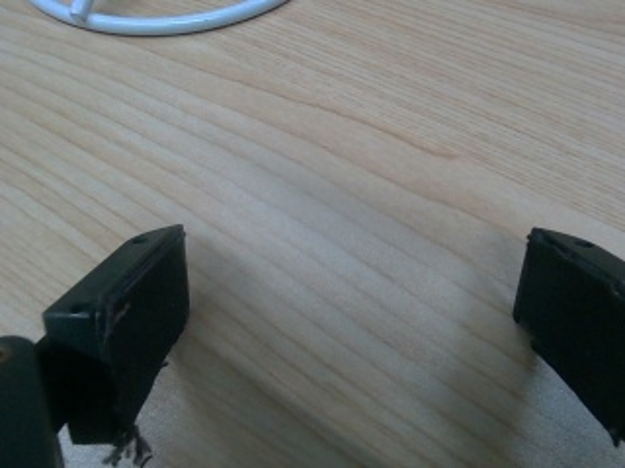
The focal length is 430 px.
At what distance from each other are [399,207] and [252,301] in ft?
0.15

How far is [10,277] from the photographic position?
107 mm

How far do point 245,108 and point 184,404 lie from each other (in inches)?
3.47

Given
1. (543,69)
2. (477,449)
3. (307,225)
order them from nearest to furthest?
(477,449), (307,225), (543,69)

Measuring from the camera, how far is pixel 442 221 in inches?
4.59

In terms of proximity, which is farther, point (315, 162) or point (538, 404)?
point (315, 162)

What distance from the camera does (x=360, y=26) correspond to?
15.2 centimetres

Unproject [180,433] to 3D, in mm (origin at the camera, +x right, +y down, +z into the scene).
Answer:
(-28, 42, 89)

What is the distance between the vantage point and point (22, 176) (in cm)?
12.1

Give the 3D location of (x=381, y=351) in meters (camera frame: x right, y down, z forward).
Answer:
(0.017, 0.028, 0.101)

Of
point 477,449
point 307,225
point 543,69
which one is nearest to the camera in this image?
point 477,449

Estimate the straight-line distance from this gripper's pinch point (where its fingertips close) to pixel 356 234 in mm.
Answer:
7

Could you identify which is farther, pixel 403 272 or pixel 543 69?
pixel 543 69

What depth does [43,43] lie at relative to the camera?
0.480 feet

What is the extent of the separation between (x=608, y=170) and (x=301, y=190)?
9.0 cm

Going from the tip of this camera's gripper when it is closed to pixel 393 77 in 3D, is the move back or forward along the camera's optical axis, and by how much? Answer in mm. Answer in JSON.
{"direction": "forward", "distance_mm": 28}

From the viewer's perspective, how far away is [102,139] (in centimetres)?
12.7

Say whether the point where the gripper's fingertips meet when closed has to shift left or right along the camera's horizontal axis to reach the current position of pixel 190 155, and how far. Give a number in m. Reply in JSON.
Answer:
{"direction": "left", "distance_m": 0.044}

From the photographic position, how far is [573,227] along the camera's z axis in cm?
11.6

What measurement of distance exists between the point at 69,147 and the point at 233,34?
0.07 m

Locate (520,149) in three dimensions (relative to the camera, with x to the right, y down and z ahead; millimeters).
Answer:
(63, -26, 127)

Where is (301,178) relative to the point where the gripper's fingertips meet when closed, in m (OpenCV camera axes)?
(-0.011, -0.022, 0.010)

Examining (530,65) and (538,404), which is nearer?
(538,404)

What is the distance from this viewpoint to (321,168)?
4.86 inches

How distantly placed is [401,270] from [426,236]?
12 millimetres

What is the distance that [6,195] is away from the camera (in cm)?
11.8

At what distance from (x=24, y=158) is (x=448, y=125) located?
12.8 cm
